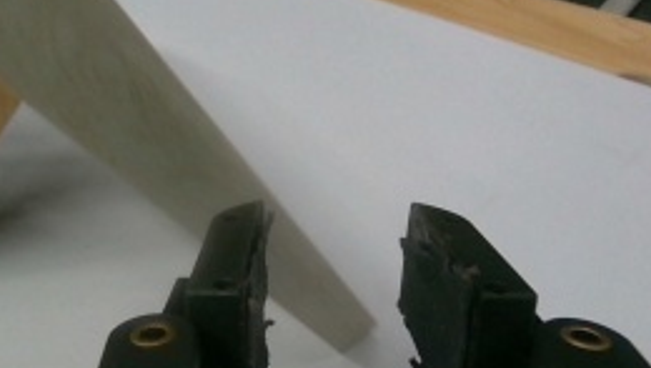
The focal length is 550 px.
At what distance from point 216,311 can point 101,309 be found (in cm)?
17.0

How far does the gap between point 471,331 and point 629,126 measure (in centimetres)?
25.8

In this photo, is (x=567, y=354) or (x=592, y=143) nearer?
(x=567, y=354)

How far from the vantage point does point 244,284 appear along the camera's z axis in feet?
0.240

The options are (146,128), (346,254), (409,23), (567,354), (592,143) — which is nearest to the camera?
(567,354)

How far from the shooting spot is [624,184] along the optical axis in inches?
10.37

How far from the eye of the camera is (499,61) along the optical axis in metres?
0.333

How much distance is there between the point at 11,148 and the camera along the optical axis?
28.6cm

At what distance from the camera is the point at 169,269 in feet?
0.757

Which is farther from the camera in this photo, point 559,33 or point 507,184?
point 559,33

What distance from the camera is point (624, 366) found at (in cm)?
6.5

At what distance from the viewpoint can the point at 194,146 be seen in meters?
0.097

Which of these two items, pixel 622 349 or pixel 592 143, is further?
pixel 592 143

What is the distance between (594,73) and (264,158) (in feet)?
0.633

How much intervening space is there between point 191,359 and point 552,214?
22.1cm

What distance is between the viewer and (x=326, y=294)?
0.568ft

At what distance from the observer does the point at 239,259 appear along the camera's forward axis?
0.078 meters

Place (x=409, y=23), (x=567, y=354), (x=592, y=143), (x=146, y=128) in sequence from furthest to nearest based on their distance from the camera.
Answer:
(x=409, y=23) → (x=592, y=143) → (x=146, y=128) → (x=567, y=354)

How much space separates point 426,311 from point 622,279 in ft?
0.561

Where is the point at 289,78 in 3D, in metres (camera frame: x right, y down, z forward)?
(-0.022, -0.061, 0.324)

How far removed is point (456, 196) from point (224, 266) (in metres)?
0.198

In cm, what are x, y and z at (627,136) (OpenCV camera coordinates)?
(15.0, -2.3, 28.6)

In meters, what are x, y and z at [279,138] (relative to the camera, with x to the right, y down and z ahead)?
(-0.025, -0.023, 0.288)
